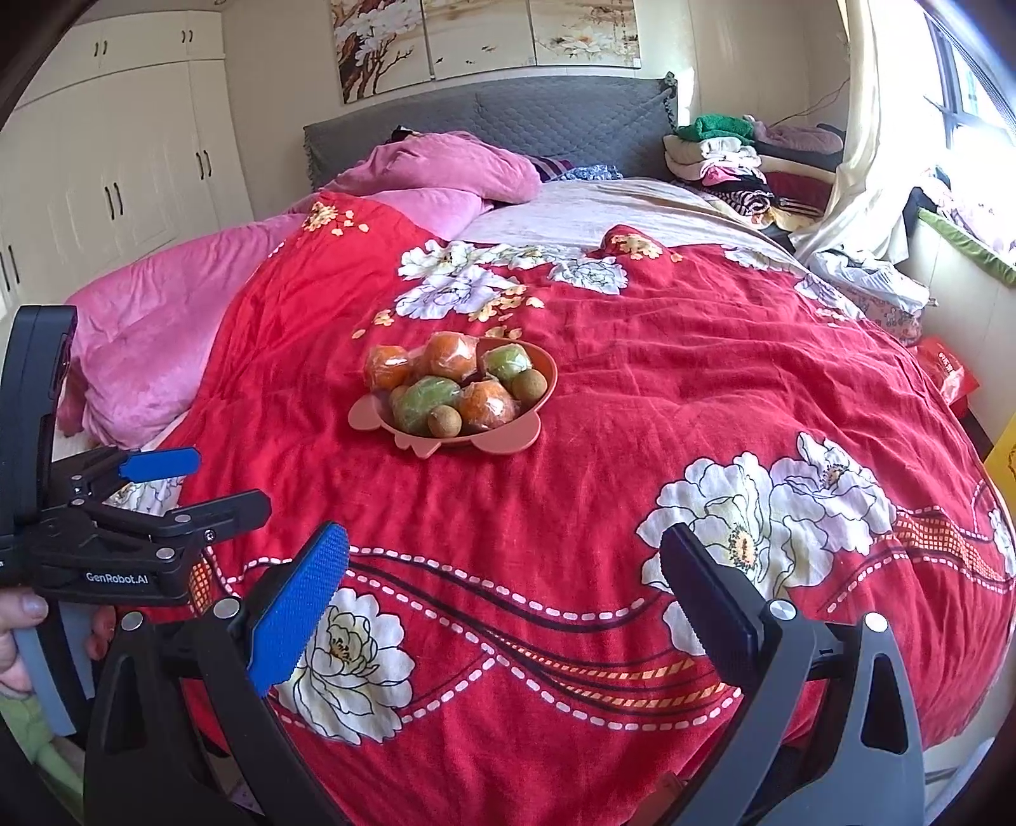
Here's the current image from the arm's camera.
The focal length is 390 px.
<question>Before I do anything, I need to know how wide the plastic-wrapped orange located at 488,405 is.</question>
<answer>3.9 cm</answer>
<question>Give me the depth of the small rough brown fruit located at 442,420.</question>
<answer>26.1 cm</answer>
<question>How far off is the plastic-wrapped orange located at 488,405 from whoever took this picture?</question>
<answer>26.3 cm</answer>
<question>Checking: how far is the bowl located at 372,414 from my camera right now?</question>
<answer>29.7 cm</answer>
